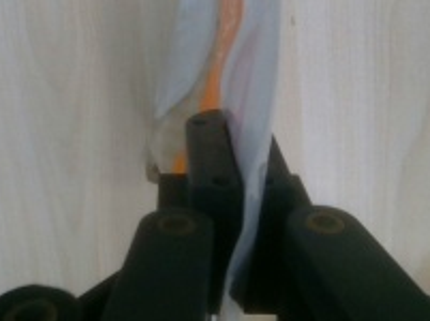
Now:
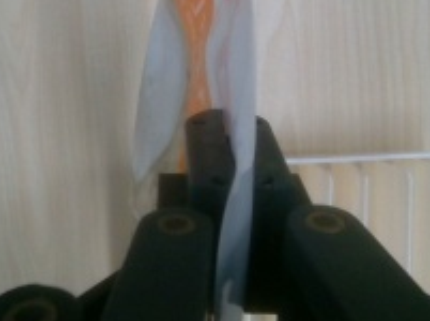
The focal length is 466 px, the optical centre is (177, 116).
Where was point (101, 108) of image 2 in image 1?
hidden
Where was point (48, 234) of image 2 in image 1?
out of view
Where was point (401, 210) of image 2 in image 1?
out of view
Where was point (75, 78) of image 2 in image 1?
[143, 208]
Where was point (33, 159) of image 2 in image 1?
hidden
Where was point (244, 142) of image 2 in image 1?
moved
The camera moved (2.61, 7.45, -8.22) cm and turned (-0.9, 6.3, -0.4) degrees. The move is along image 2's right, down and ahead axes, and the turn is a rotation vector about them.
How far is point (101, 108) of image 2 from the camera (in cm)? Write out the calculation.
Match in image 1: hidden, so can't triangulate
Estimated depth ~ 33.9 cm
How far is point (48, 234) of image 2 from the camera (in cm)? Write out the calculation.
Match in image 1: out of view, so can't triangulate
Estimated depth ~ 34.6 cm
